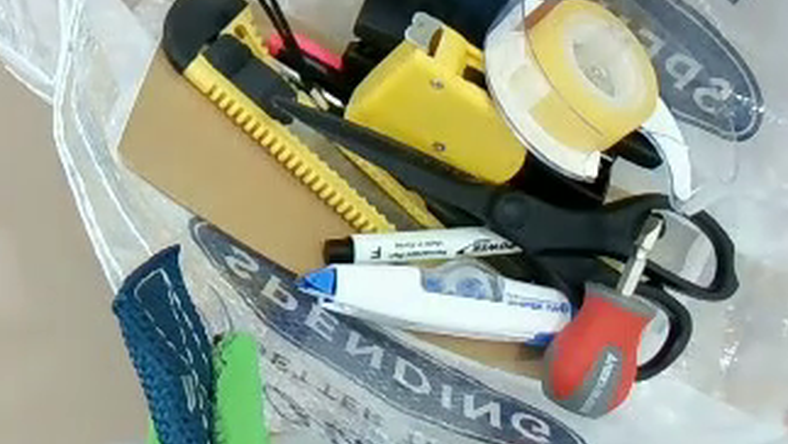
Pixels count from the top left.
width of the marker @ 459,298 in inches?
around 0.6 inches
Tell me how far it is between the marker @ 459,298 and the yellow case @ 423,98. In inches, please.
around 2.1 inches
